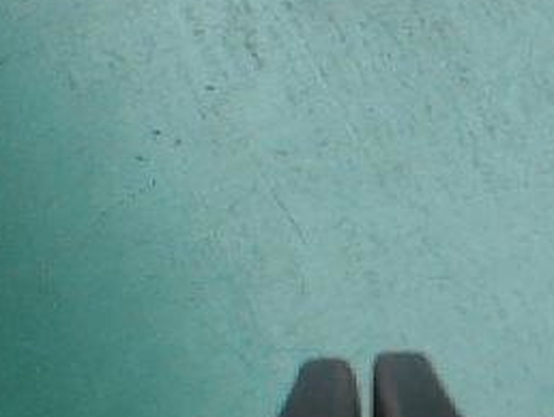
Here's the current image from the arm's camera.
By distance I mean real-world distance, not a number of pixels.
Q: Tell me the distance between the spot at pixel (344, 142) and the spot at pixel (80, 233).
A: Straight line: 11.1 cm.
Q: Find the distance between the spot at pixel (374, 323) and the spot at pixel (11, 134).
A: Somewhere around 17.2 cm.
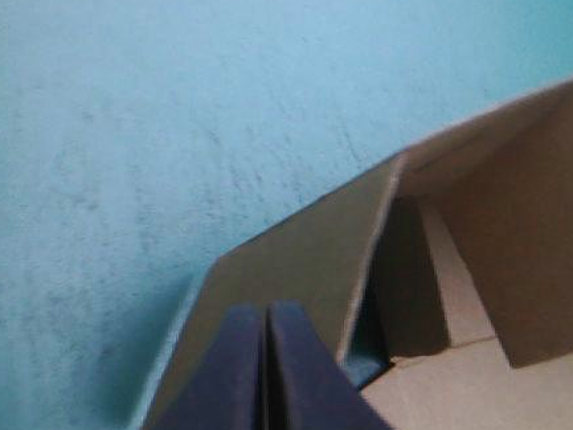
Q: Tell me the distance between the spot at pixel (171, 179) and the spot at pixel (82, 394).
A: Straight line: 12.8 cm.
Q: Find the distance between the spot at pixel (297, 193) and the spot at pixel (545, 205).
A: Somewhere around 17.7 cm.
